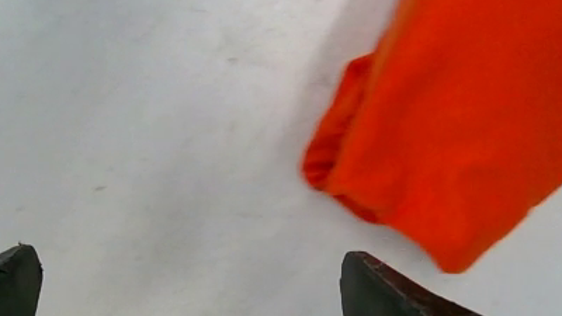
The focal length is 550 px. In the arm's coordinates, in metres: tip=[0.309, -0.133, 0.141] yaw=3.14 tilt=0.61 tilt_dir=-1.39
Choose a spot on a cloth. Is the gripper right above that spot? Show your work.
Cloth: at (519, 54)
Spot straight below the gripper: (233, 160)
Offset right in the image ≈ 0.104 m
Offset up in the image ≈ 0.053 m
Image right, in the arm's axes = (cos(yaw), sin(yaw)) = (cos(3.14), sin(3.14)) = (-1.000, 0.002)
Image up, in the arm's axes = (-sin(yaw), cos(yaw)) = (-0.002, -1.000)
Move = offset right * image right + offset up * image up = 0.104 * (-1.000, 0.002) + 0.053 * (-0.002, -1.000) = (-0.104, -0.053) m
Goal = tip + move = (0.309, -0.133) + (-0.104, -0.053) = (0.205, -0.186) m
Distance to move = sqrt((-0.104)^2 + (-0.053)^2) = 0.117 m
Lined up (within 0.02 m)? 0.117 >= 0.02, so no
